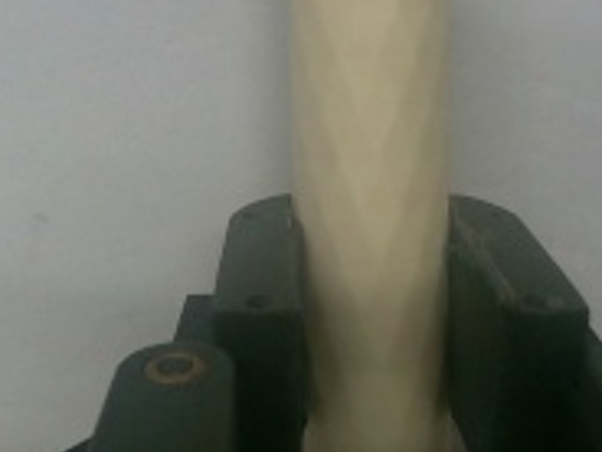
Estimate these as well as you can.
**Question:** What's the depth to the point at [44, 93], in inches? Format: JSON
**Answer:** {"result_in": 4.6}

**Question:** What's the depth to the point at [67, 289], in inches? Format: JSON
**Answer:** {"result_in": 4.4}

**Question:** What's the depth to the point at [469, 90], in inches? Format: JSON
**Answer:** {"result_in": 4.4}

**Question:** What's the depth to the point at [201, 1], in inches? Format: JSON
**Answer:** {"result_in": 4.6}

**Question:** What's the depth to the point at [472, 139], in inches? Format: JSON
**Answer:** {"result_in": 4.4}

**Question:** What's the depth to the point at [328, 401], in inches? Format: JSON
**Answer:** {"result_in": 3.4}

